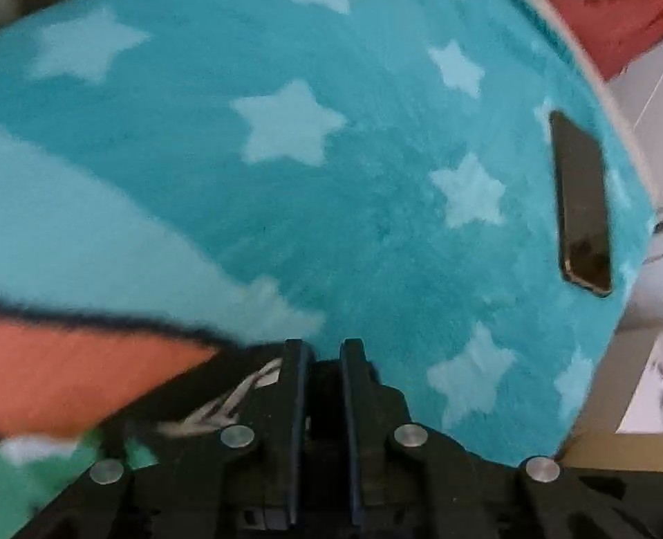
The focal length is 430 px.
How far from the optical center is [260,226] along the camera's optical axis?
20.2 cm

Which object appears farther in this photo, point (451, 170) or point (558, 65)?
point (558, 65)

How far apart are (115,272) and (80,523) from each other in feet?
0.434

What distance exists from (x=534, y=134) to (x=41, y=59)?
0.361 meters

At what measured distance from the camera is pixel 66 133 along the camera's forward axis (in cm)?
16.1

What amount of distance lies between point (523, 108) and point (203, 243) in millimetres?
292

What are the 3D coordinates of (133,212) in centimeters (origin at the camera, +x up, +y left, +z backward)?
(2.4, 8.8, -17.4)

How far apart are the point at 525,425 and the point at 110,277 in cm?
25.9

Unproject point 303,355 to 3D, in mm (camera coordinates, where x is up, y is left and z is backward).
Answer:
(-23, 7, -113)

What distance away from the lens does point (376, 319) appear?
8.66 inches

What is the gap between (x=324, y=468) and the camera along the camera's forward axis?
87 millimetres

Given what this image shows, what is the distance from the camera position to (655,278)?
76.0 centimetres

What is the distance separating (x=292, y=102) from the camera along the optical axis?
0.724 ft

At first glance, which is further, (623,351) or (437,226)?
(623,351)

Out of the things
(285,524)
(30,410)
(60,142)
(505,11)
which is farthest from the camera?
(505,11)

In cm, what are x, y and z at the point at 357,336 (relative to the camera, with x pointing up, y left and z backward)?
(-3.4, -1.3, -21.4)

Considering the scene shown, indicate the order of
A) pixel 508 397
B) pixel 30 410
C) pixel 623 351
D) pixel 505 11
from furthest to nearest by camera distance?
pixel 623 351, pixel 505 11, pixel 508 397, pixel 30 410

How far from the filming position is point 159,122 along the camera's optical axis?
0.184m

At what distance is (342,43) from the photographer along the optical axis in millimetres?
245

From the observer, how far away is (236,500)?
6.6 centimetres

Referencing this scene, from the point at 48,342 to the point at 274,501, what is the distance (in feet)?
0.447

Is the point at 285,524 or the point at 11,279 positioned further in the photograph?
the point at 11,279

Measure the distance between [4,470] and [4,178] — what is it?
128 millimetres
